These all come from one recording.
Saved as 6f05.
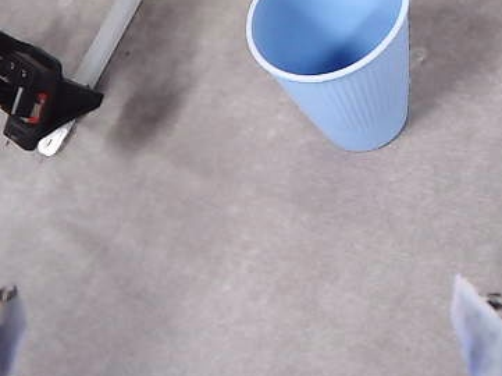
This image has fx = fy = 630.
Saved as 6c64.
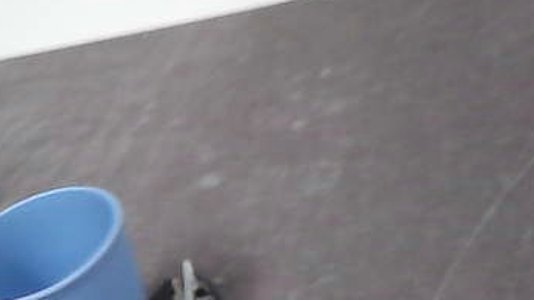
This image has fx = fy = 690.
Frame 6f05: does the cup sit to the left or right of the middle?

right

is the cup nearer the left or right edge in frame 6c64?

left

